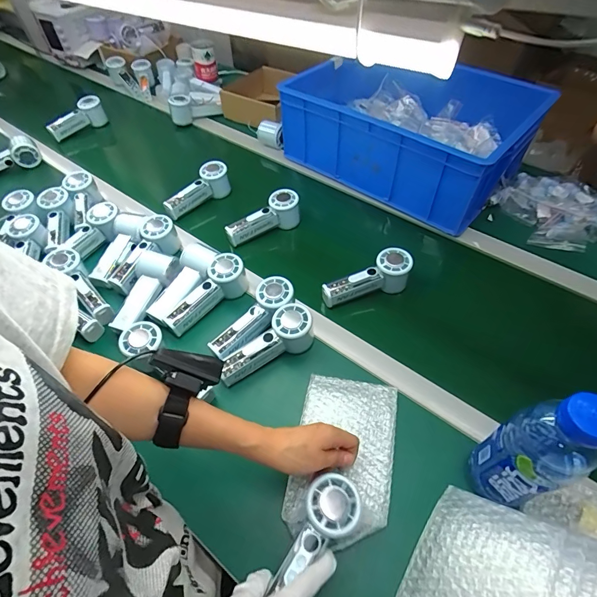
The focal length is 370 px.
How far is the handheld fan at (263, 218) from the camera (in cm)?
72.6
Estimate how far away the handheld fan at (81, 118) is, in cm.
99.0
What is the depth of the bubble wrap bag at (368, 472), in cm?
46.6
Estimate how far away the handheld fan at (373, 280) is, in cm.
63.2
